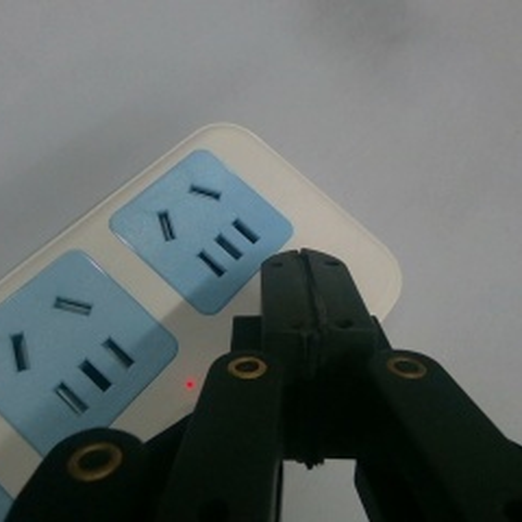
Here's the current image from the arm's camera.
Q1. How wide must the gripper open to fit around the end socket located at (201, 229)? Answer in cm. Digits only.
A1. 3.4

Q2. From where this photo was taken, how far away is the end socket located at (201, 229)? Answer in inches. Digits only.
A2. 4.5

